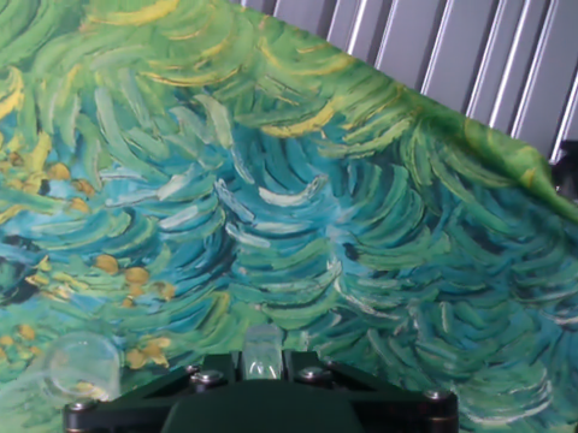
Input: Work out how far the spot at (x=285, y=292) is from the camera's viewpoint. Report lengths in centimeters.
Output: 39.1
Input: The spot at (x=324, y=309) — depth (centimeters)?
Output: 40.0
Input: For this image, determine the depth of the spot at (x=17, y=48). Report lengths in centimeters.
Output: 32.9
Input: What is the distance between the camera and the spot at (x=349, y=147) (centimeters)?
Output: 38.7
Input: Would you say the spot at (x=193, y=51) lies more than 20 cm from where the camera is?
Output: Yes
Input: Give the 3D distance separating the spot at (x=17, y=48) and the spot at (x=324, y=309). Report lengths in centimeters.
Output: 26.7
